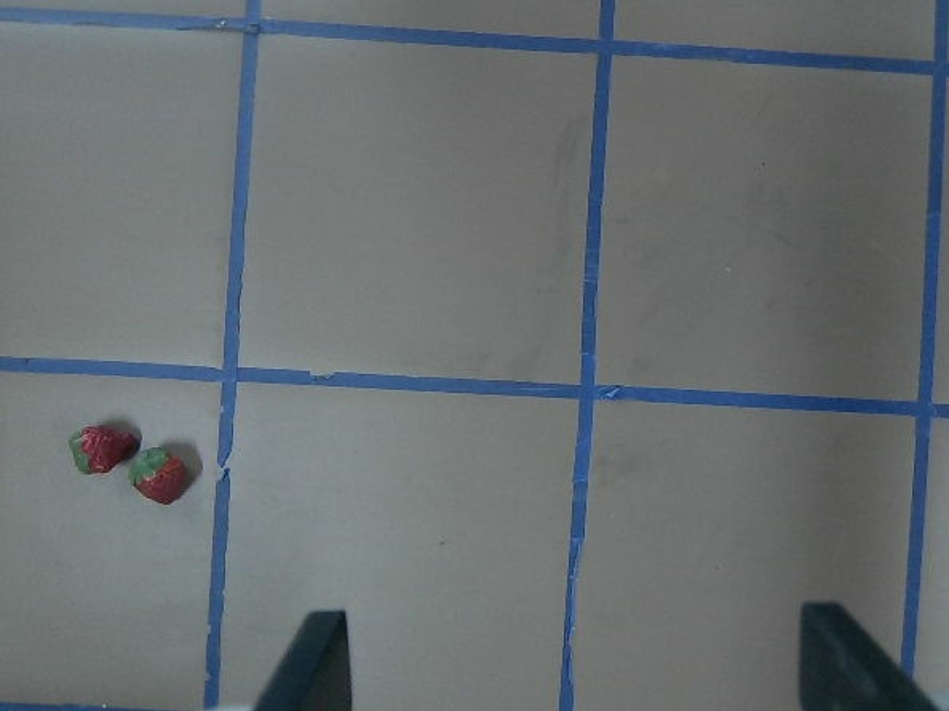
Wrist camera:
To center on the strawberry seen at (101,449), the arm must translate left.
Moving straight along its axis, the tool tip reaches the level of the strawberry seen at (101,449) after 31.6cm.
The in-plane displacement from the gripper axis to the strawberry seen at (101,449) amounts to 28.4cm to the left and 3.6cm down.
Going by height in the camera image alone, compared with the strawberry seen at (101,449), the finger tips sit lower.
